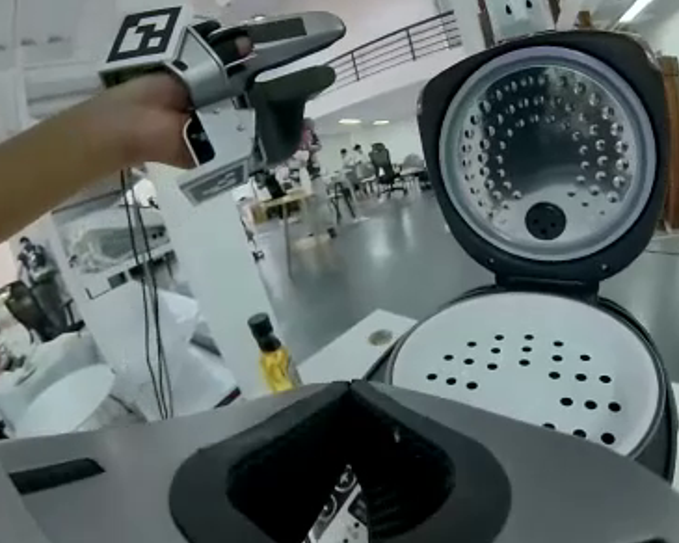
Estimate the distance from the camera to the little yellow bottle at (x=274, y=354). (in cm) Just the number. 41.3
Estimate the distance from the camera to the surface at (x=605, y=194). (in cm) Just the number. 21.1
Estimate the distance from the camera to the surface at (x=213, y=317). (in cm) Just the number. 121.9
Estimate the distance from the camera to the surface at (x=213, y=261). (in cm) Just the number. 111.9
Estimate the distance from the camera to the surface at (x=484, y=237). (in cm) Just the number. 32.5
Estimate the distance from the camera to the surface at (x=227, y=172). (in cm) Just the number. 18.4
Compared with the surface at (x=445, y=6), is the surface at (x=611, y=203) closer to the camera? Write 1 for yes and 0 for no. 1
